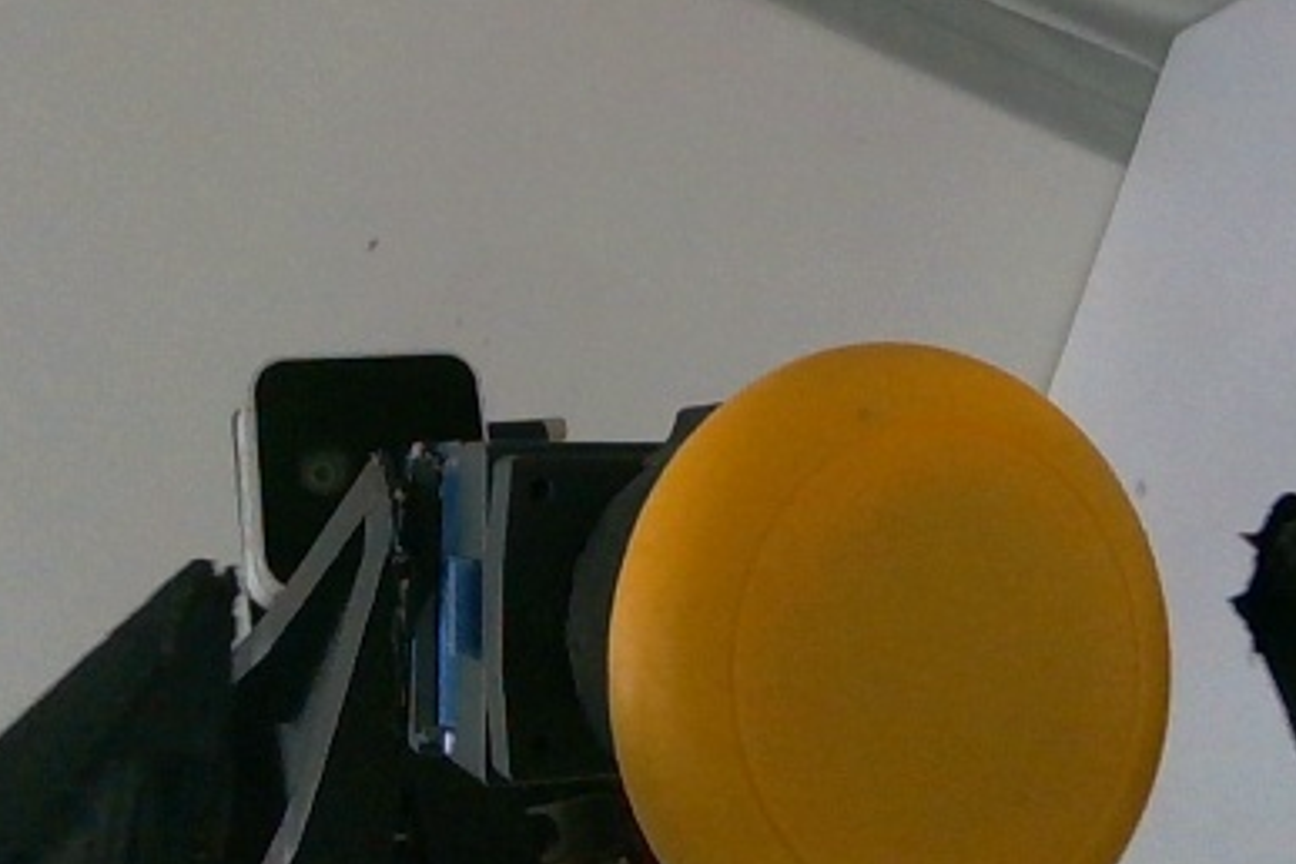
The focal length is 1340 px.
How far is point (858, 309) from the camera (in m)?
0.849
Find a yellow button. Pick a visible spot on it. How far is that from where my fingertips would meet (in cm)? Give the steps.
Where the fingertips would meet: pixel (685, 566), depth ≈ 10.0 cm
Yellow button: pixel (889, 621), depth ≈ 8.2 cm
Forward = object depth - fingertip depth = 8.2 - 10.0 = -1.8 cm
Right of the fingertips ≈ 1.1 cm
Down from the fingertips ≈ -0.1 cm
Straight-line distance = √(forward² + right² + down²) = √((-1.8)² + 1.1² + (-0.1)²) = 2.1 cm
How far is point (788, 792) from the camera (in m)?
0.079
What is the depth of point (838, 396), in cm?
8.5
